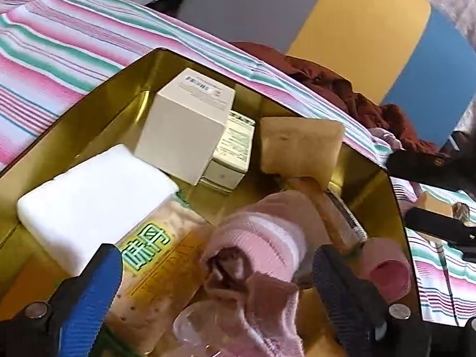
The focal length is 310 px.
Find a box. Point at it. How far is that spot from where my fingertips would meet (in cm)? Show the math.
Where the fingertips would meet: pixel (216, 243), depth ≈ 13.1 cm
Box: pixel (186, 123), depth ≈ 19.5 cm
Ahead = object depth - fingertip depth = 19.5 - 13.1 = 6.4 cm
Right of the fingertips ≈ -2.0 cm
Down from the fingertips ≈ -6.0 cm
Total distance = √(ahead² + right² + down²) = √(6.4² + (-2.0)² + (-6.0)²) = 9.0 cm
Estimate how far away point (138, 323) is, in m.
0.132
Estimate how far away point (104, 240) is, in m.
0.154
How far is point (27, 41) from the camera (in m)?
0.278
